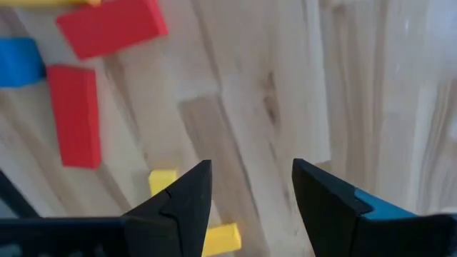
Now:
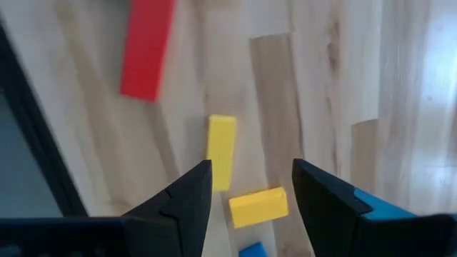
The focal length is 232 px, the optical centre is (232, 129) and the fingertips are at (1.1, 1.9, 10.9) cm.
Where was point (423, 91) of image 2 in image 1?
[384, 132]
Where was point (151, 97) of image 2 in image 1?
[91, 165]
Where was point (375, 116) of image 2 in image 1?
[327, 157]
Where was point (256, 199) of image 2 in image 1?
[213, 235]
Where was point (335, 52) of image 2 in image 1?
[272, 104]
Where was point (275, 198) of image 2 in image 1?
[228, 235]
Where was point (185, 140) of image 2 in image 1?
[135, 191]
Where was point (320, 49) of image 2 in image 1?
[255, 103]
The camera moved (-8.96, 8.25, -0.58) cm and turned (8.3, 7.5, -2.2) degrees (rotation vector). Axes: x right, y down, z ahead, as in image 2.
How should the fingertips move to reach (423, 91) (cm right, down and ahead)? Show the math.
Match in image 1: (384, 132)
Lens distortion: small
Corrected for the turn = (384, 132) rotated by (-8.3, -7.5, 2.2) degrees = (345, 169)
Parallax in x = 345 - 423 = -78 px
Pixels from centre = 345 - 232 = 113 px
Depth = (focal length * move right - pixels from centre * move ahead) / parallax = (232 * (-8.96) - 113 * (-0.58)) / (-78) = (-2078.72 - (-65.54)) / (-78) = -2013.18 / (-78) = 25.8 cm
Right of the camera ~ 21.6 cm
Down from the camera ~ -4.3 cm
Offset = (right, down, depth) - fingertips = (21.6, -4.3, 25.8) - (1.1, 1.9, 10.9) = (20.5, -6.2, 14.9) cm
Is that point where the fingertips would close? no
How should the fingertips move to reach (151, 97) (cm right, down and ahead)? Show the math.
Match in image 1: (91, 165)
Lens distortion: small
Corrected for the turn = (91, 165) rotated by (-8.3, -7.5, 2.2) degrees = (37, 199)
Parallax in x = 37 - 151 = -114 px
Pixels from centre = 37 - 232 = -195 px
Depth = (focal length * move right - pixels from centre * move ahead) / parallax = (232 * (-8.96) - (-195) * (-0.58)) / (-114) = (-2078.72 - 113.1) / (-114) = -2191.82 / (-114) = 19.2 cm
Right of the camera = (x - centre x) * depth / focal length = (151 - 232) * 19.2 / 232 = -6.7 cm
Down from the camera = (y - centre y) * depth / focal length = (97 - 129) * 19.2 / 232 = -2.6 cm
Offset = (right, down, depth) - fingertips = (-6.7, -2.6, 19.2) - (1.1, 1.9, 10.9) = (-7.8, -4.5, 8.3) cm
Is that point where the fingertips would close? no
